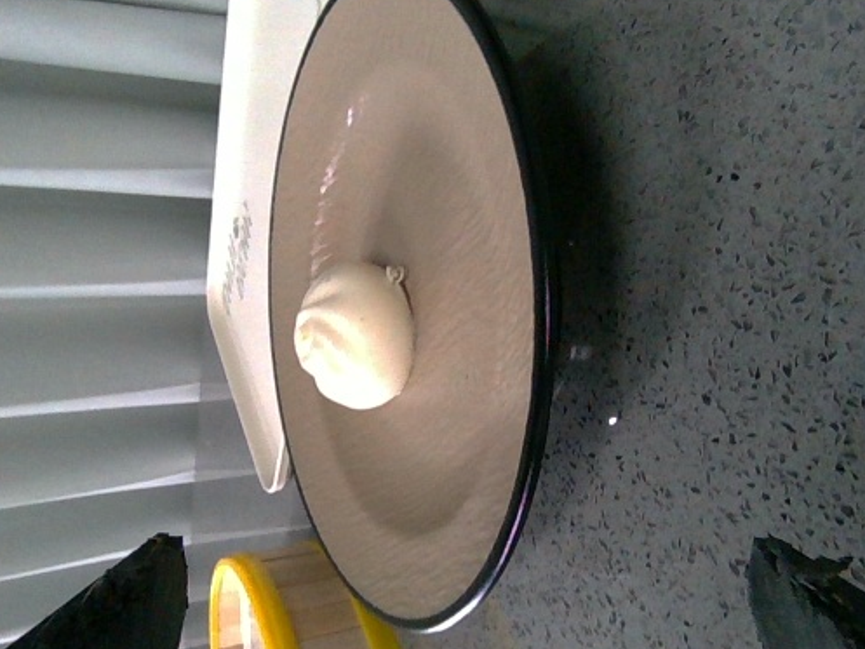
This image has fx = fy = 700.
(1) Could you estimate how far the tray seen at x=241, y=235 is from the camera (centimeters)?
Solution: Close to 58.7 centimeters.
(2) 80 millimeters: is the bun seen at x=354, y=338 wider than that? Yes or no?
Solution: no
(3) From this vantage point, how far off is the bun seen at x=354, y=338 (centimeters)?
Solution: Roughly 25.3 centimeters from the viewpoint.
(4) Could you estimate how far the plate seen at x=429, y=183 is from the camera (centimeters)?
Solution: The depth is 24.5 centimeters.
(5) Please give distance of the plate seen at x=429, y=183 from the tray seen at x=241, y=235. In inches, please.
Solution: My estimate is 14.8 inches.
